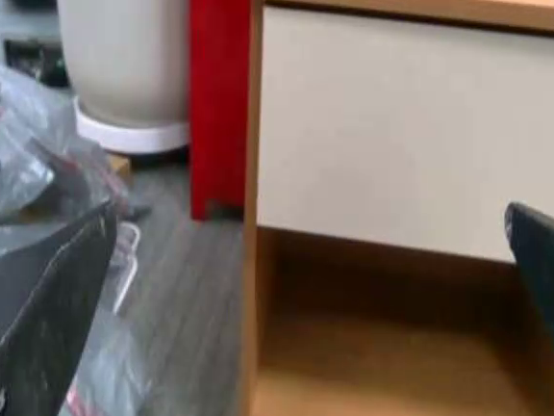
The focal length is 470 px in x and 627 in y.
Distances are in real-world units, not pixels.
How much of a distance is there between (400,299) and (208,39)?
1.613 ft

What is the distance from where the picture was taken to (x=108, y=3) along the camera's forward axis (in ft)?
3.24

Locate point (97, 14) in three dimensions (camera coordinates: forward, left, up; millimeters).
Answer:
(1001, 383, 309)

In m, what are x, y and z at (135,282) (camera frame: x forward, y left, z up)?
(0.845, 0.254, -0.100)

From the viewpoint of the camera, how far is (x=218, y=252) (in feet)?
3.06

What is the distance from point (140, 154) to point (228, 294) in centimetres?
45.9

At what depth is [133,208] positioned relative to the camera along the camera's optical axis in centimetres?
100.5

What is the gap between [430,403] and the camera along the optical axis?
1.948ft

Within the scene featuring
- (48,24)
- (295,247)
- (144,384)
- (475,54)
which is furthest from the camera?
(48,24)

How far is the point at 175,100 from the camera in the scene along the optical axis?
1.11 meters

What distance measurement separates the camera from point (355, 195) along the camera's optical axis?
410 mm

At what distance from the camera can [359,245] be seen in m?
0.79

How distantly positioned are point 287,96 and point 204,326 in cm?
46.4

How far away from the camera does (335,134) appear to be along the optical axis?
39.2 cm

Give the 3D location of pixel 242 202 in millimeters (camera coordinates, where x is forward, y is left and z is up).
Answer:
(1004, 73, 9)

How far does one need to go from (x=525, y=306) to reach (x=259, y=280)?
42.8cm

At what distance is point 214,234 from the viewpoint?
38.55 inches

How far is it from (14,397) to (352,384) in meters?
0.56

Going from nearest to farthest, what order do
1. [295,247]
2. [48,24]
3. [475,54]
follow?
[475,54] → [295,247] → [48,24]

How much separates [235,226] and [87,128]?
1.386 feet

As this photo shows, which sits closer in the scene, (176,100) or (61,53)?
(176,100)

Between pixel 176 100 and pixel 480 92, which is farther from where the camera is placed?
pixel 176 100

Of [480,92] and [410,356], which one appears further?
[410,356]
